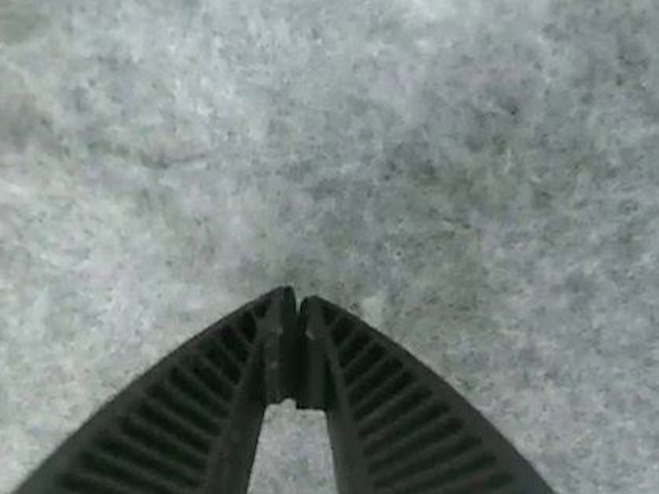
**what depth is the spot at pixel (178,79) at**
4.7 inches

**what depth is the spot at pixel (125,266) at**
5.0 inches

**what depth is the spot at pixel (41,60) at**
4.7 inches

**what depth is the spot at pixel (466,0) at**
4.6 inches

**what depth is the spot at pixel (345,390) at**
4.1 inches

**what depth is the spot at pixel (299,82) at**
4.8 inches

